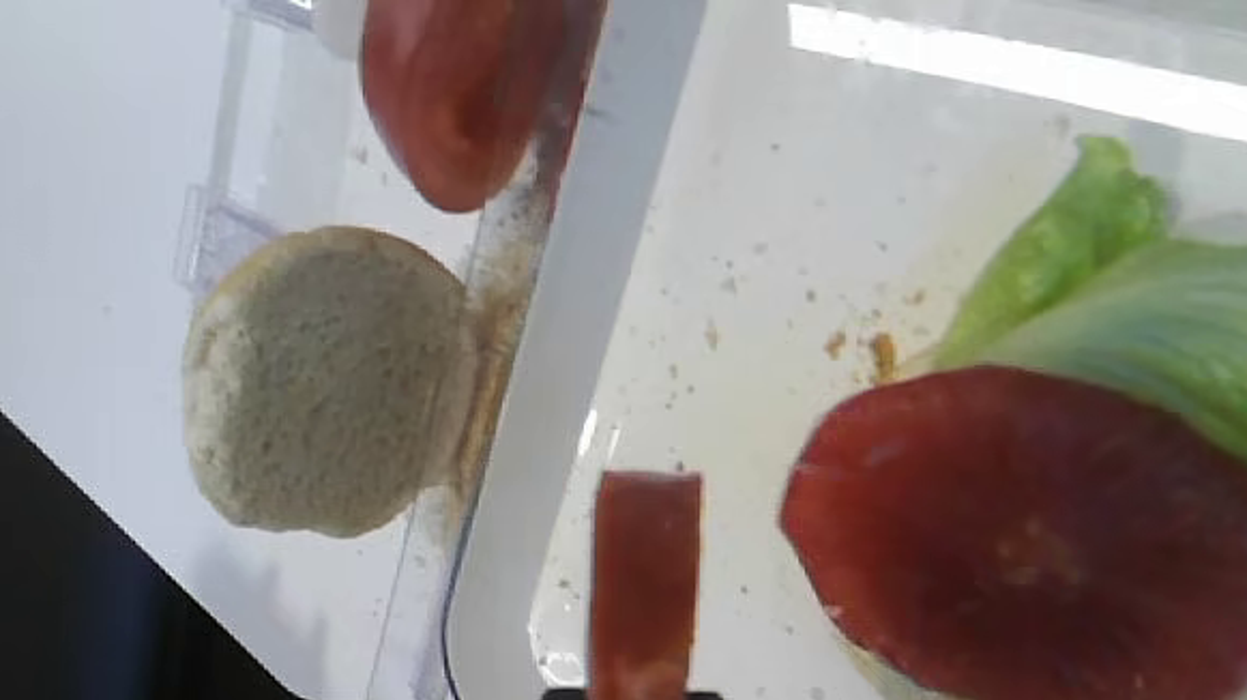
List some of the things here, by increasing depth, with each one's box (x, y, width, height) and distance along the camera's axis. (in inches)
1. green lettuce leaf: [936, 137, 232, 230], 7.3 in
2. red tomato slice: [361, 0, 206, 213], 9.6 in
3. bread bun: [182, 228, 292, 309], 10.6 in

